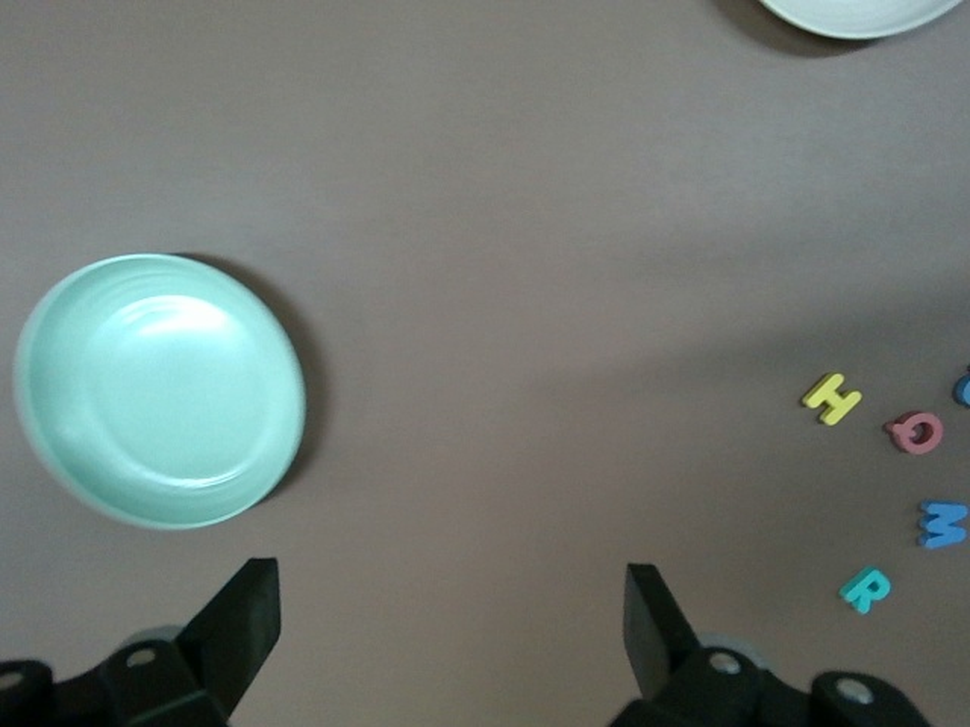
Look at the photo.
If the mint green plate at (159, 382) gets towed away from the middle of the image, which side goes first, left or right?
left
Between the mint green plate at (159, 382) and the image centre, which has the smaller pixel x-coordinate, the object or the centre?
the object
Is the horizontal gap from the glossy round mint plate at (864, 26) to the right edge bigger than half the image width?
no
